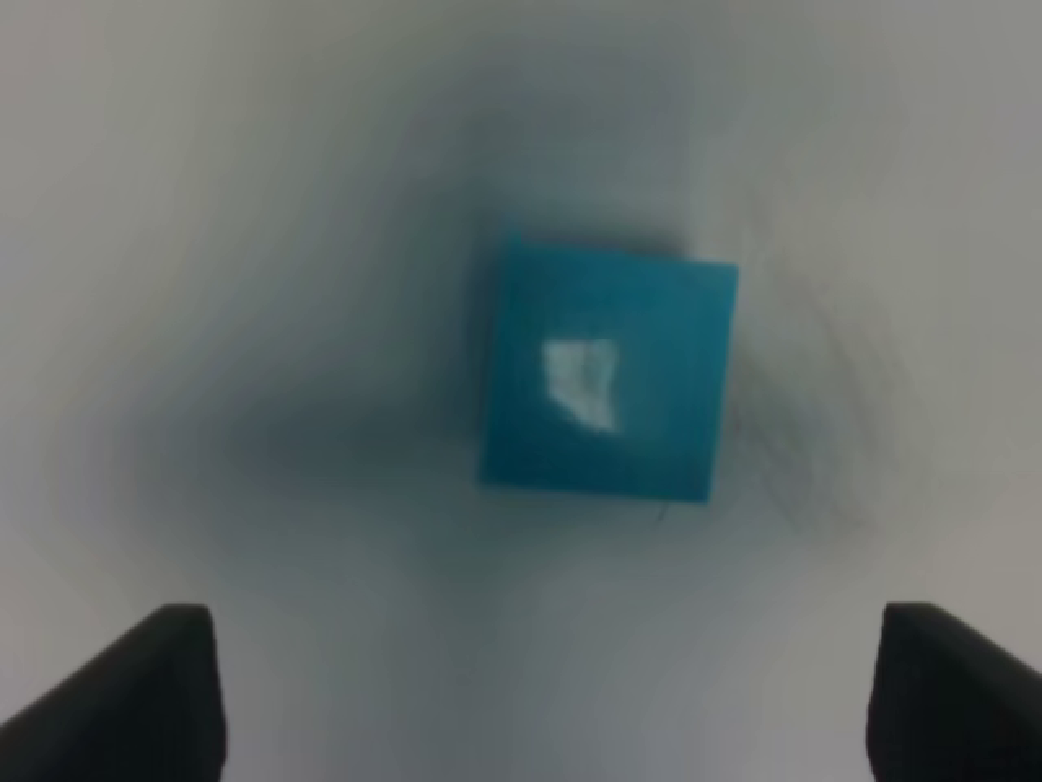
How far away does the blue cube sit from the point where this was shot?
about 18 cm
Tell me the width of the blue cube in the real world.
about 4 cm
